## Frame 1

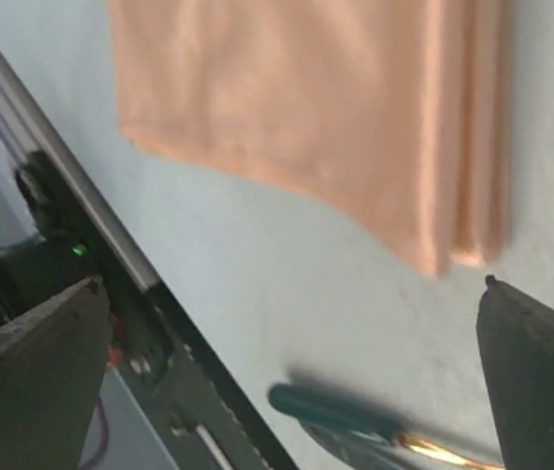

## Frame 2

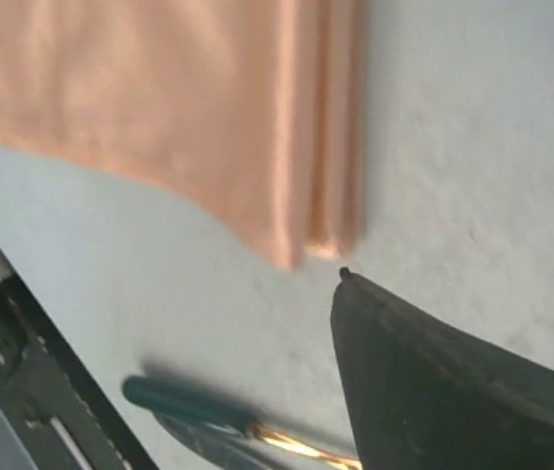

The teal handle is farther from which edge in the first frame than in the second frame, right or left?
Left
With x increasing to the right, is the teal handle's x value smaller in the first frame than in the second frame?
No
